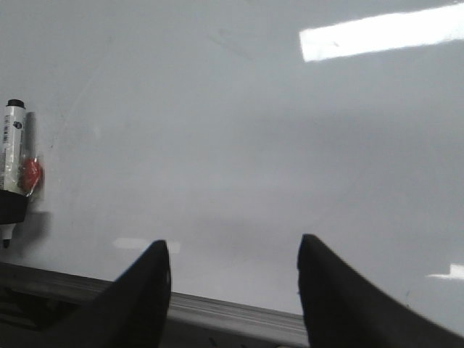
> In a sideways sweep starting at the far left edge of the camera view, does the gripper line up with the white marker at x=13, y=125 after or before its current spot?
Before.
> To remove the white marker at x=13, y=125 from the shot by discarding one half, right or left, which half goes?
Left.
